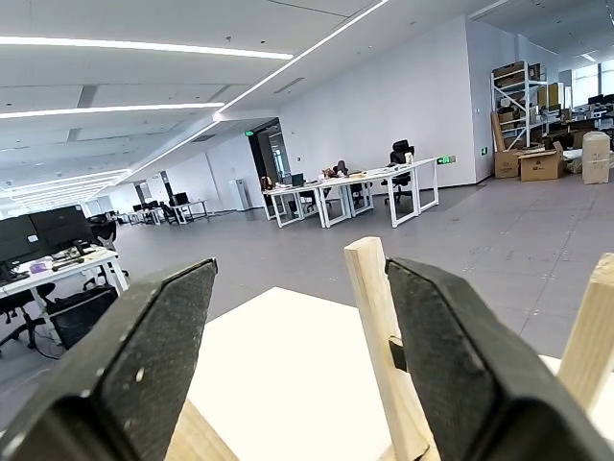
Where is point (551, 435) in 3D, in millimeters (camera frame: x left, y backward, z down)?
(-38, -44, 29)

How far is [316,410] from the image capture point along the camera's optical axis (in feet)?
1.206

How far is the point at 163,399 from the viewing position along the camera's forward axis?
0.066 m

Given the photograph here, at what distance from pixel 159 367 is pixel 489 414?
6.6cm

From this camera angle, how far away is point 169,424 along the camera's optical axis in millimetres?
68

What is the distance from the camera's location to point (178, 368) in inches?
2.86

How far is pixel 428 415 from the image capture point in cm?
7.4

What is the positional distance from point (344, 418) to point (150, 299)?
0.348 meters

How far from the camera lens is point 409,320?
0.273 feet

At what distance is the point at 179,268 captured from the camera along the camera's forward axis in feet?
0.263

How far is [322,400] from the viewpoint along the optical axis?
14.87 inches

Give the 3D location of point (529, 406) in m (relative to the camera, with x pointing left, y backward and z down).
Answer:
(-0.037, -0.047, 0.025)

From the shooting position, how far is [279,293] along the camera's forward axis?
0.710 m

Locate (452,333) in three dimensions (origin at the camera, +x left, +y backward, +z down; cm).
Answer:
(-3.1, -6.1, 1.8)
